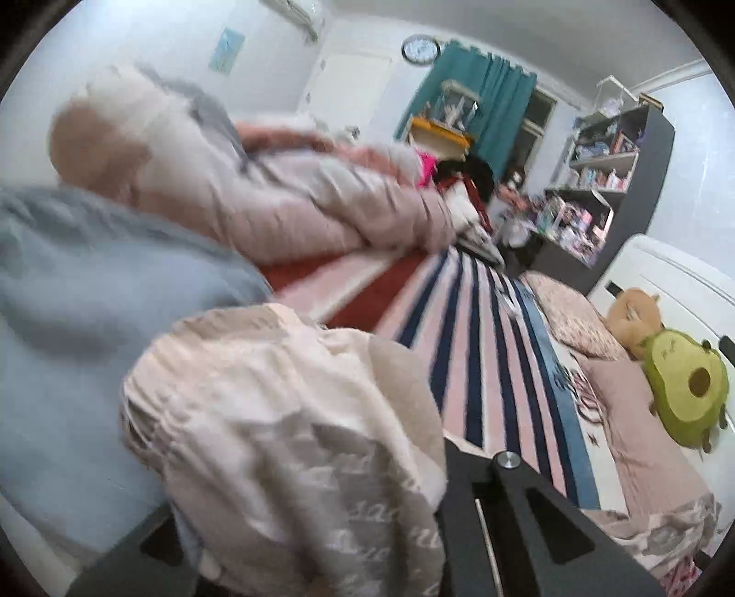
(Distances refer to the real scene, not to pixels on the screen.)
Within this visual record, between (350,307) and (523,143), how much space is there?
2900mm

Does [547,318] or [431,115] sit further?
[431,115]

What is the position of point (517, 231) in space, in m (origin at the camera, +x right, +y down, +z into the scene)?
(0.992, -0.503, 1.587)

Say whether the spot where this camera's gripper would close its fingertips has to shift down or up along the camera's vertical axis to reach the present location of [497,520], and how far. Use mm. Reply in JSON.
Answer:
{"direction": "down", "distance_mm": 24}

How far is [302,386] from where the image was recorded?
0.220 feet

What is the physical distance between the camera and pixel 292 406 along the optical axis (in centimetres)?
6.2

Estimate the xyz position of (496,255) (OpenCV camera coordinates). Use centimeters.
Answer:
(93.5, -38.1, 182.1)

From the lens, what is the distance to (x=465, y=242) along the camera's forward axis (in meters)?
1.79

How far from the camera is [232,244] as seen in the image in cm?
36.8

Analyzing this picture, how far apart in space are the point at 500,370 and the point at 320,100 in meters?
3.21

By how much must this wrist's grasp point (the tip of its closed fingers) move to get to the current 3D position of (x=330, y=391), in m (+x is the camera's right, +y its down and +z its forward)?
(-0.008, -0.014, -0.063)

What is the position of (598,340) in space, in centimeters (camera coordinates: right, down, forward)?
(78.9, 10.6, 70.6)

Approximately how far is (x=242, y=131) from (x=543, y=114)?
9.931 ft

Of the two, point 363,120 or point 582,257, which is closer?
point 582,257

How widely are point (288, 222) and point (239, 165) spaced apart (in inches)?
5.10

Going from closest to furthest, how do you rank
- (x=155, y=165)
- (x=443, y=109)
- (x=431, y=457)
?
(x=431, y=457) < (x=155, y=165) < (x=443, y=109)

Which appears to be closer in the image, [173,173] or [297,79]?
[173,173]

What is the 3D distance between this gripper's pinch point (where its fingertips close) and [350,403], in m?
0.07

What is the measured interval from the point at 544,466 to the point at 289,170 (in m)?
0.67

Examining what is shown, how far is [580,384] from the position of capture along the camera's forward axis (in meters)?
0.54

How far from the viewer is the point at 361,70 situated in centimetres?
219.0

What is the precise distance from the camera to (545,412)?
405 mm

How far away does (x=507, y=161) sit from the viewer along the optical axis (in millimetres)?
2291

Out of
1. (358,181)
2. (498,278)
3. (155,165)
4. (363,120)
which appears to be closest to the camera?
(155,165)

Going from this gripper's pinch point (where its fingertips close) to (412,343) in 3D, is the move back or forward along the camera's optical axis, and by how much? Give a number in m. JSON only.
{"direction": "forward", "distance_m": 0.306}

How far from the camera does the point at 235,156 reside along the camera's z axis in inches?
13.91

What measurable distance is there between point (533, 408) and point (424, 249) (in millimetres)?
641
